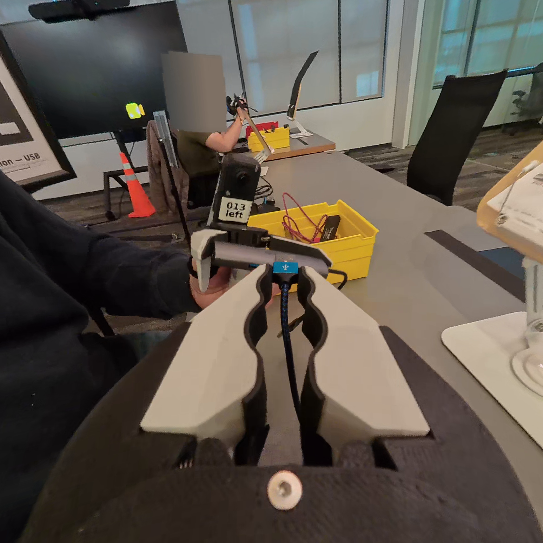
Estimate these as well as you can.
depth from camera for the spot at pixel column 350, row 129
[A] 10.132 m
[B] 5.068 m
B
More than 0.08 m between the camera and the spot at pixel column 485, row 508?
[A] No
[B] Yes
A
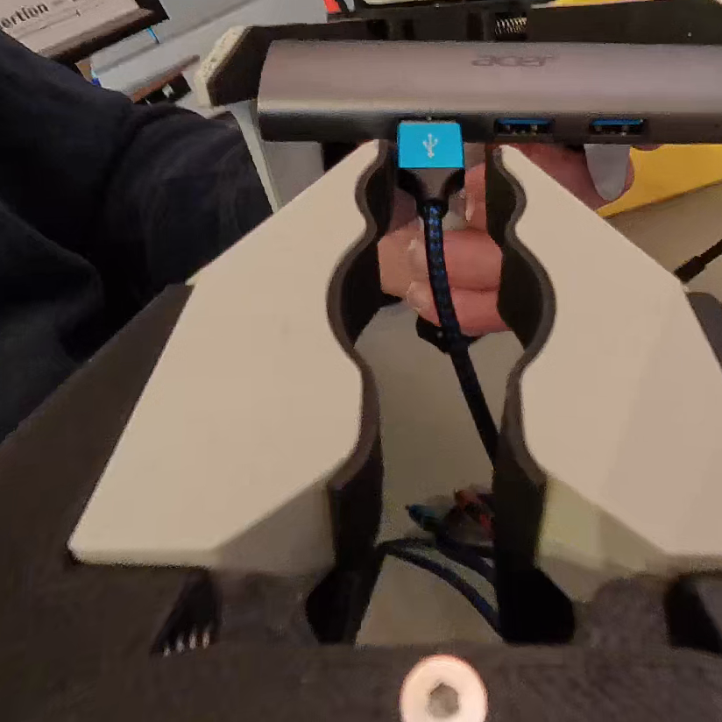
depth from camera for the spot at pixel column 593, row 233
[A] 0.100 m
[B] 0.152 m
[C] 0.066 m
A
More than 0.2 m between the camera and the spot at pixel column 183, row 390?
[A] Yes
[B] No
B
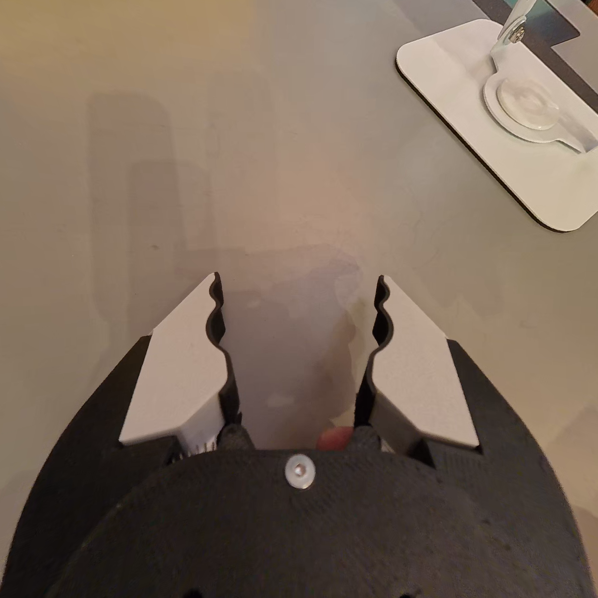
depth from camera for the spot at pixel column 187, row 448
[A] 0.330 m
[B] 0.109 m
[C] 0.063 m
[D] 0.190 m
C
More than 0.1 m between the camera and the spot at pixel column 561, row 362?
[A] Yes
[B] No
A
